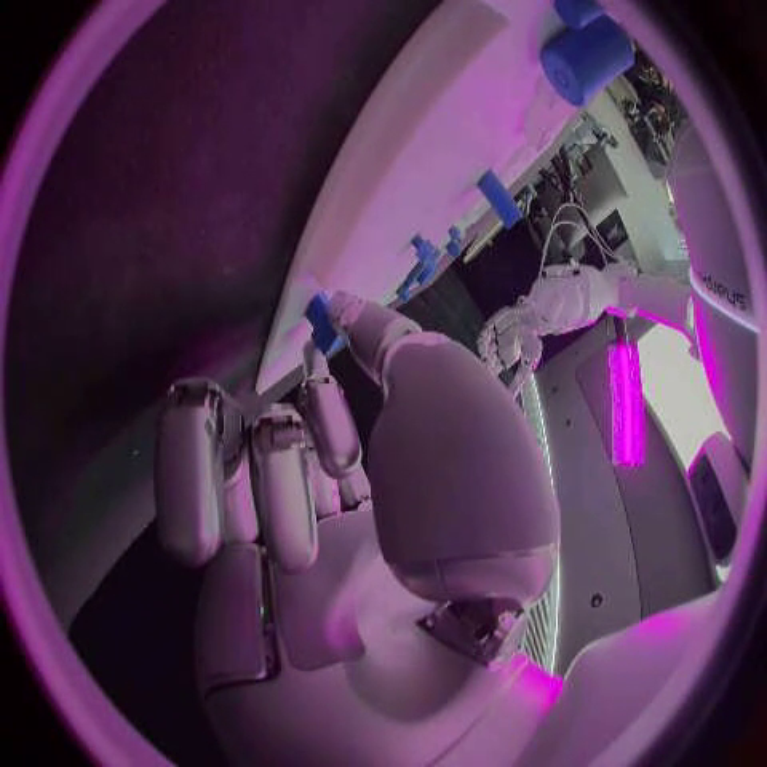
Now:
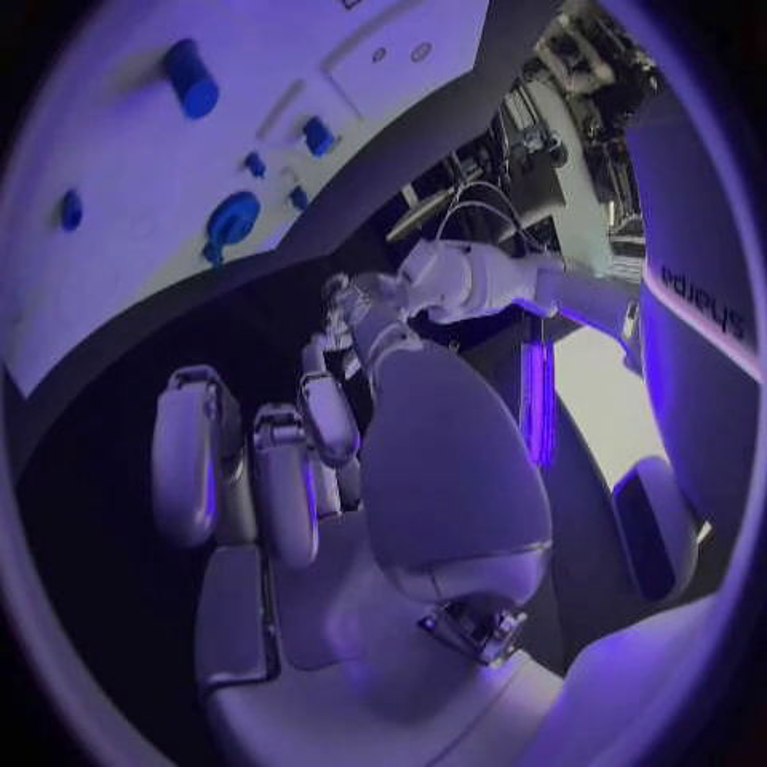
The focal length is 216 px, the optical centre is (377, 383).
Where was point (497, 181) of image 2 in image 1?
[570, 195]
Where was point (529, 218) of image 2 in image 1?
[597, 215]
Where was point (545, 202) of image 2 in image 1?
[609, 197]
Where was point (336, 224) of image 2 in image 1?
[448, 258]
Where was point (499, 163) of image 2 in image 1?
[570, 180]
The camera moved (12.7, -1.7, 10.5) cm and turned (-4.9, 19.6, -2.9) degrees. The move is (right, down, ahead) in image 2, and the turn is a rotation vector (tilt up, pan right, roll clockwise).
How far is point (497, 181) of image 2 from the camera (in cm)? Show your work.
Same point in image 1: (570, 195)
Lens distortion: too large to triangulate
Depth ≈ 51.5 cm
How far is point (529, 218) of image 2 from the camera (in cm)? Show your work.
Same point in image 1: (597, 215)
Lens distortion: too large to triangulate
Depth ≈ 99.6 cm
